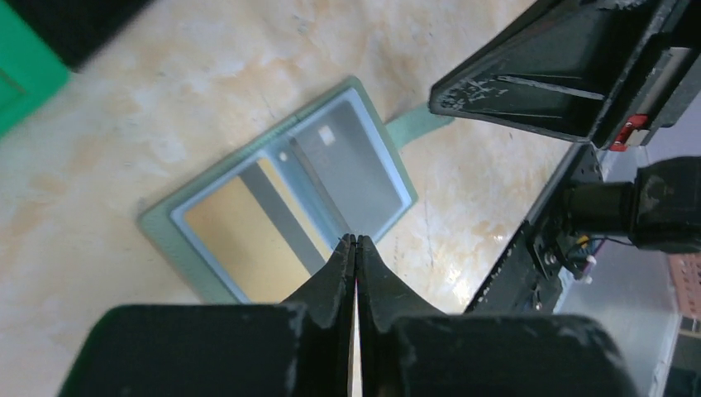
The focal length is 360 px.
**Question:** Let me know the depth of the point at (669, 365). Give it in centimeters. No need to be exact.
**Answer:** Somewhere near 71 cm.

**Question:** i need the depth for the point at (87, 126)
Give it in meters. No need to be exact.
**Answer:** Maybe 0.16 m.

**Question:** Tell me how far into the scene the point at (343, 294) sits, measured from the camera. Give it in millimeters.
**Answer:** It's 86 mm away.

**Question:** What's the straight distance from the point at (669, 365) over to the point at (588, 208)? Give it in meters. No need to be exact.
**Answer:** They're about 0.58 m apart.

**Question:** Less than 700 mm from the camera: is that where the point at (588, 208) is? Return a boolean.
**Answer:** True

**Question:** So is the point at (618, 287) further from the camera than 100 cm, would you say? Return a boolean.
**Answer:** False

